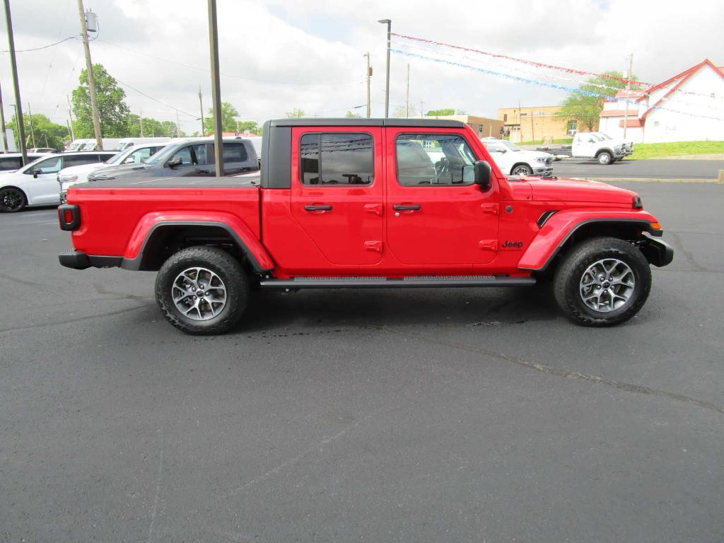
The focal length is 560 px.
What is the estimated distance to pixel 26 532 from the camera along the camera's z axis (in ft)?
8.26

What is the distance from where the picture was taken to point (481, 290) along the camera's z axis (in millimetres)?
6410

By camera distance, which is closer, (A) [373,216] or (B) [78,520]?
(B) [78,520]

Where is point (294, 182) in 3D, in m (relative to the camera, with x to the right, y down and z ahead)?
(-0.59, -0.79, 4.90)

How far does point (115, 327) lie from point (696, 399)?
4.86 metres

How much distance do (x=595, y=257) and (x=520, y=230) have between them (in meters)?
0.71

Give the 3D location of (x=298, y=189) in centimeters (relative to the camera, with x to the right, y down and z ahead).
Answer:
(-56, -72, 489)

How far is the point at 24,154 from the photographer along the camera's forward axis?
19.0 meters

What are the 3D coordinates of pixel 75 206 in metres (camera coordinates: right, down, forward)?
(-2.55, -0.58, 4.95)

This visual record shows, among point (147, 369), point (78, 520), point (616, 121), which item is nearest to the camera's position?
point (78, 520)

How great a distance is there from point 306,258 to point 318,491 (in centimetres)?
253

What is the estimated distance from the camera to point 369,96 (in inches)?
1539

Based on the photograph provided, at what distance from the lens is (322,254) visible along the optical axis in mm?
4977

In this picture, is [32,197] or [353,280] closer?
[353,280]

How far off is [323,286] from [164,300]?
141cm

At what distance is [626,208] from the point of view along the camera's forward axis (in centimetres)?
508

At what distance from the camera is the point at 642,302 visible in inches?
200

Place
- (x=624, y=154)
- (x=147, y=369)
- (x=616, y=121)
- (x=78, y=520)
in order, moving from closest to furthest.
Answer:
(x=78, y=520)
(x=147, y=369)
(x=624, y=154)
(x=616, y=121)

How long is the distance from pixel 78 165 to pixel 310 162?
14.6 metres

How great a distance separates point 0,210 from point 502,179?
50.1 ft

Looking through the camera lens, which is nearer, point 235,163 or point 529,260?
point 529,260

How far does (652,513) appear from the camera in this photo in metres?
2.60

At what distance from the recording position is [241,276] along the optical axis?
4938 millimetres
